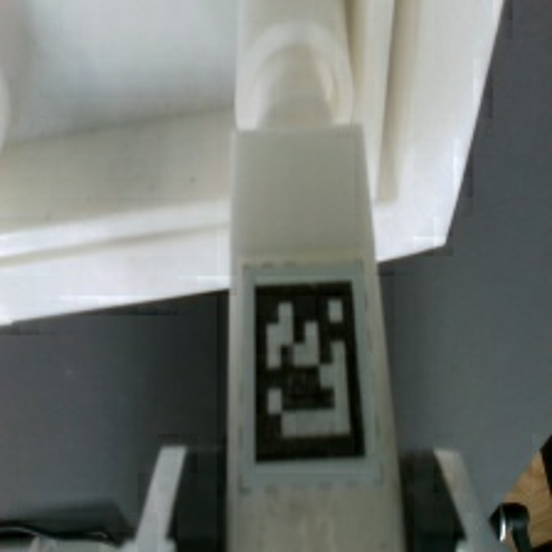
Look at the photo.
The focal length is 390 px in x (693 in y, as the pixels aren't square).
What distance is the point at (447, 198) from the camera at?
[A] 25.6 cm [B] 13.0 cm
[B]
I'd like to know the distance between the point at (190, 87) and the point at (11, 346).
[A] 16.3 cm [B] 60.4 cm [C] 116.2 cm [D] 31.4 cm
[A]
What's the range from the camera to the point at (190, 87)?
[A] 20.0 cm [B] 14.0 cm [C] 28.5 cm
[B]
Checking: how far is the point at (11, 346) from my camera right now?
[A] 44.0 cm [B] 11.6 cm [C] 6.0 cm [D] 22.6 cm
[D]
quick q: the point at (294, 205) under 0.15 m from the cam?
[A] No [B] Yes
[B]
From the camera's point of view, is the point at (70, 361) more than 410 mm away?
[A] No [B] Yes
[A]
